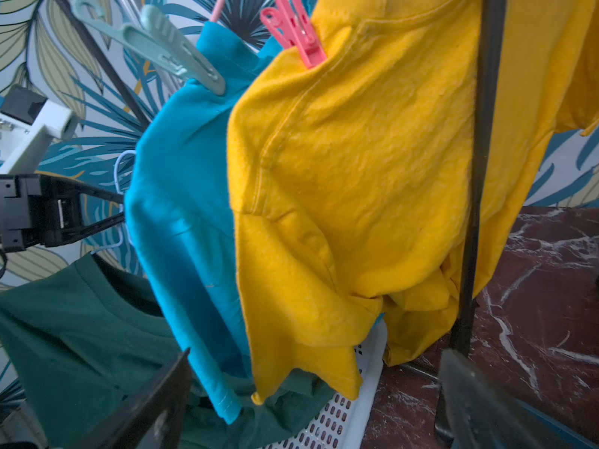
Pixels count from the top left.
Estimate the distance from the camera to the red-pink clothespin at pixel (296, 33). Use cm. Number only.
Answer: 14.6
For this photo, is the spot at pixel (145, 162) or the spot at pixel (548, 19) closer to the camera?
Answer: spot at pixel (145, 162)
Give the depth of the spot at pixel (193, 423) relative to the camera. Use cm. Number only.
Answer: 34.8
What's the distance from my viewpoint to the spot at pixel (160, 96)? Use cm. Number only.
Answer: 80.7
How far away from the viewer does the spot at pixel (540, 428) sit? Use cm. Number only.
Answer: 5.8
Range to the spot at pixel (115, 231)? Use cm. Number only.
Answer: 72.7
